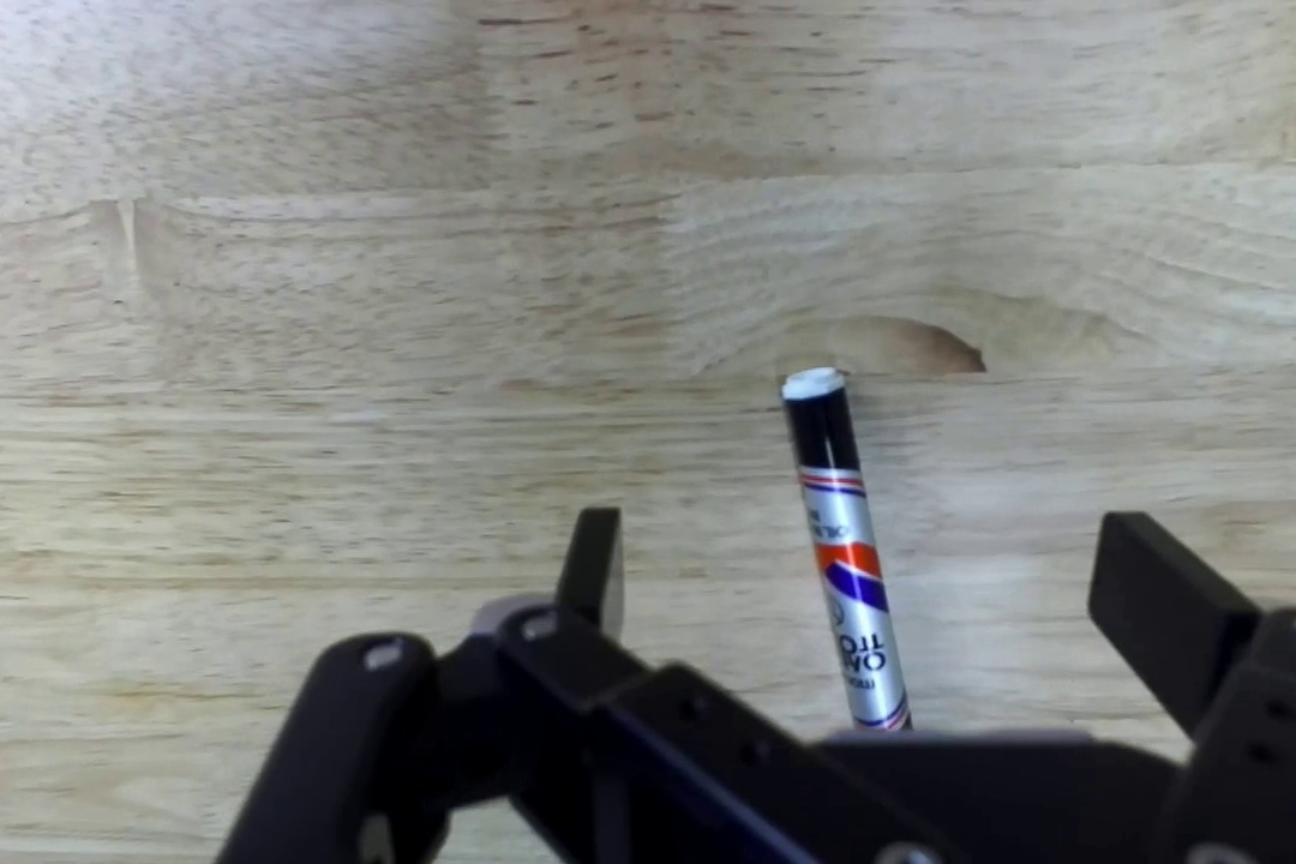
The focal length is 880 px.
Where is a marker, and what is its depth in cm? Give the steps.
Position in the image: (850, 565)
Opposite edges: (815, 557), (876, 545)
Apparent size = sqrt((876 - 815)^2 + (557 - 545)^2) = 62 px
Actual size: about 1.6 cm
Depth = focal length * actual size / apparent size = 880 * 1.6 / 62 = 22.7 cm
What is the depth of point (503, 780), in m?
0.116
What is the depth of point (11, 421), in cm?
24.6
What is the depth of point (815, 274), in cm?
22.6
